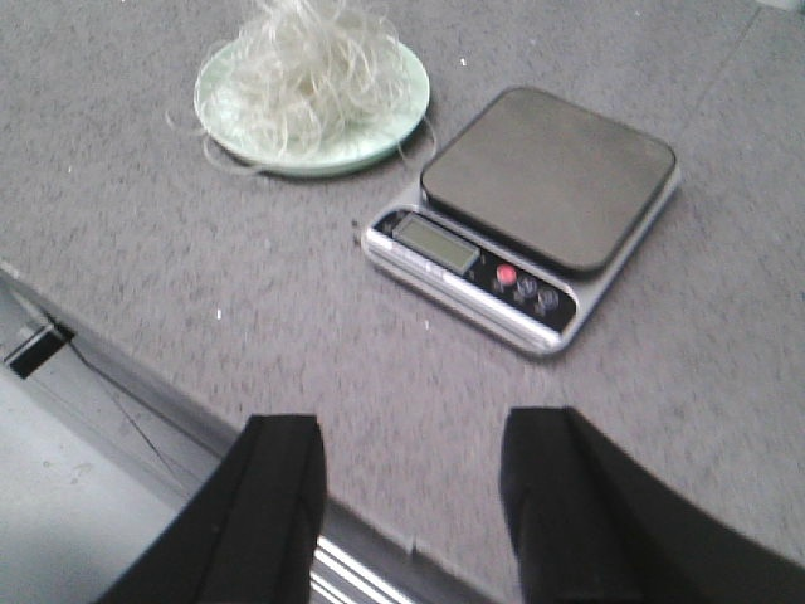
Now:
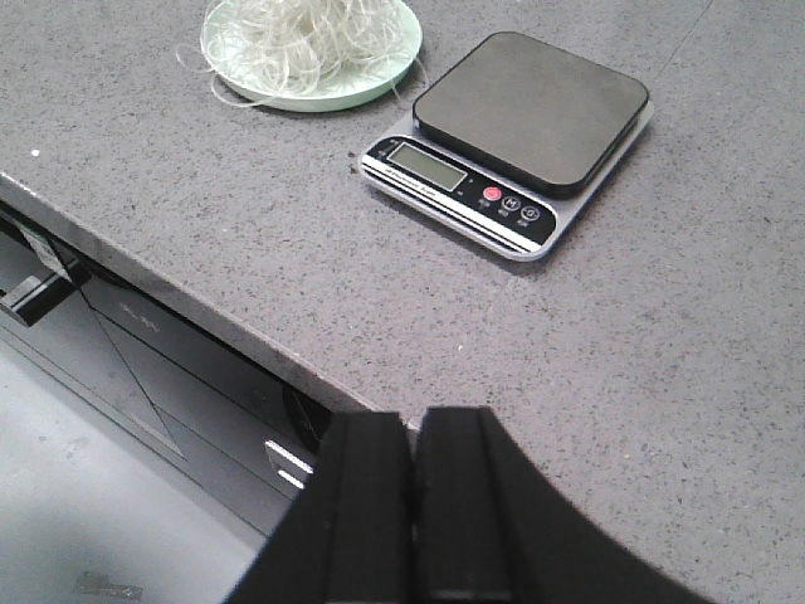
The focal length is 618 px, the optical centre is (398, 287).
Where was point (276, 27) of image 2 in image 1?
[274, 89]
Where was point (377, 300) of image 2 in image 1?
[382, 397]
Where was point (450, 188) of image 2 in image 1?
[461, 269]
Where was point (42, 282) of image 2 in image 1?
[34, 334]
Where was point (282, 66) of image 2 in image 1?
[280, 129]
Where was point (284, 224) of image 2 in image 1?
[283, 306]
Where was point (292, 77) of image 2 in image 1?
[292, 138]
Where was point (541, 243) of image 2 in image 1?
[560, 332]
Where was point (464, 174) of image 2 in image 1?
[476, 253]
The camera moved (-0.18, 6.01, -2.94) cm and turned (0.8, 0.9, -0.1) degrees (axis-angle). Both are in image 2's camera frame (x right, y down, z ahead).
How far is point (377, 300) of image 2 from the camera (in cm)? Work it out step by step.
Match in image 1: (382, 397)
Lens distortion: small
Corrected for the turn = (382, 397) rotated by (-0.8, -0.9, 0.1) degrees = (372, 406)
Parallax in y = 406 - 300 = 106 px
Pixels from centre = 406 - 287 = 119 px
Depth = (focal length * move down - pixels from centre * move ahead) / parallax = (618 * 6.01 - 119 * (-2.94)) / 106 = (3714.18 - (-349.86)) / 106 = 4064.04 / 106 = 38.3 cm
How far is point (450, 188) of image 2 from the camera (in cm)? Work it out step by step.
Match in image 1: (461, 269)
Lens distortion: small
Corrected for the turn = (461, 269) rotated by (-0.8, -0.9, 0.1) degrees = (451, 278)
Parallax in y = 278 - 188 = 90 px
Pixels from centre = 278 - 287 = -9 px
Depth = (focal length * move down - pixels from centre * move ahead) / parallax = (618 * 6.01 - (-9) * (-2.94)) / 90 = (3714.18 - 26.46) / 90 = 3687.72 / 90 = 41.0 cm
